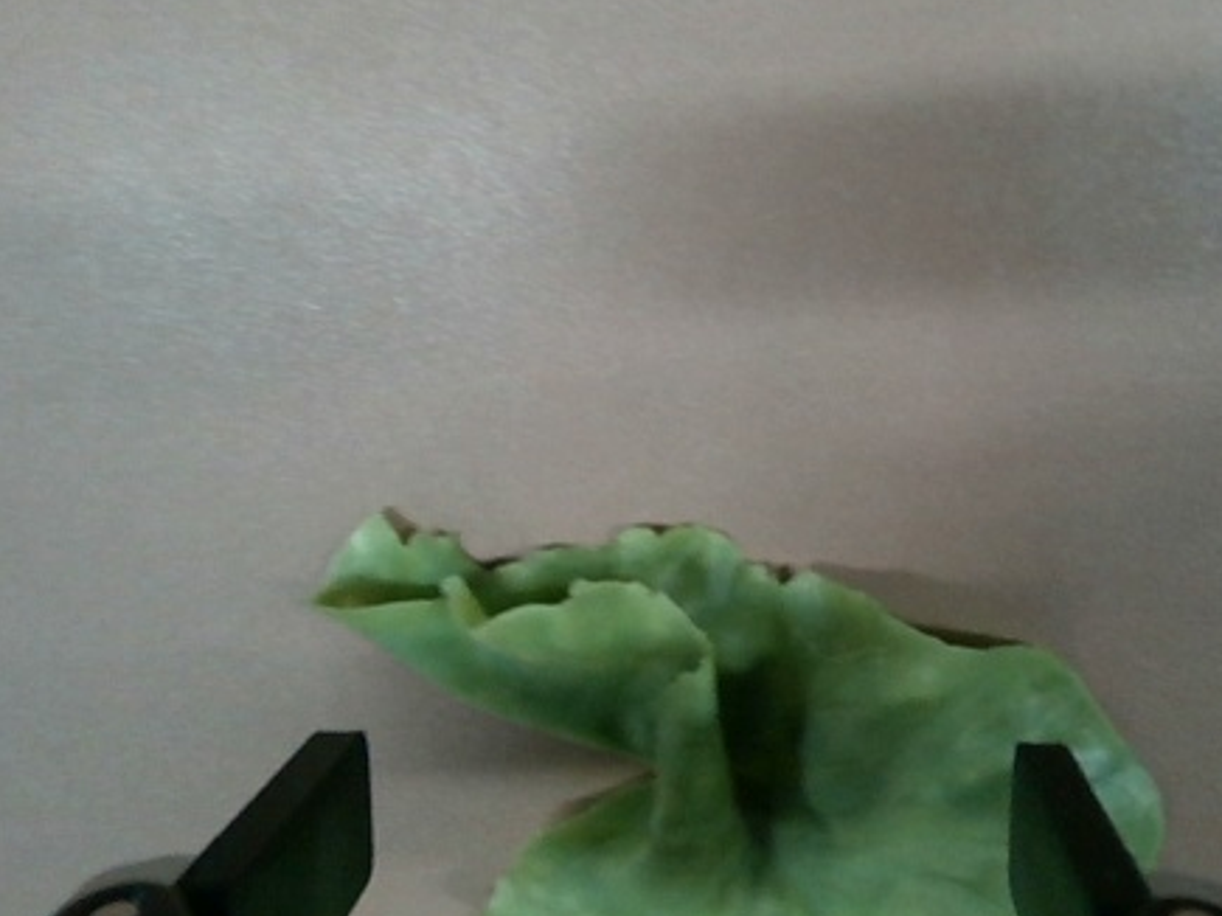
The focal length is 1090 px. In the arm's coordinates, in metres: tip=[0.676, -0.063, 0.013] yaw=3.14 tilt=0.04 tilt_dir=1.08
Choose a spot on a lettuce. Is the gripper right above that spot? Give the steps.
Lettuce: pixel (841, 849)
Spot straight below the gripper: (694, 786)
Error right in the image ≈ 0.023 m
Error up in the image ≈ -0.014 m
Image right, in the arm's axes = (cos(yaw), sin(yaw)) = (cos(3.14), sin(3.14)) = (-1.000, 0.002)
Image up, in the arm's axes = (-sin(yaw), cos(yaw)) = (-0.002, -1.000)
Move = error right × image right + error up × image up = 0.023 × (-1.000, 0.002) + (-0.014) × (-0.002, -1.000) = (-0.023, 0.014) m
Target = tip + move = (0.676, -0.063) + (-0.023, 0.014) = (0.653, -0.049) m
Distance to move = √((-0.023)² + 0.014²) = 0.027 m
Lined up (within 0.02 m)? 0.027 ≥ 0.02, so no
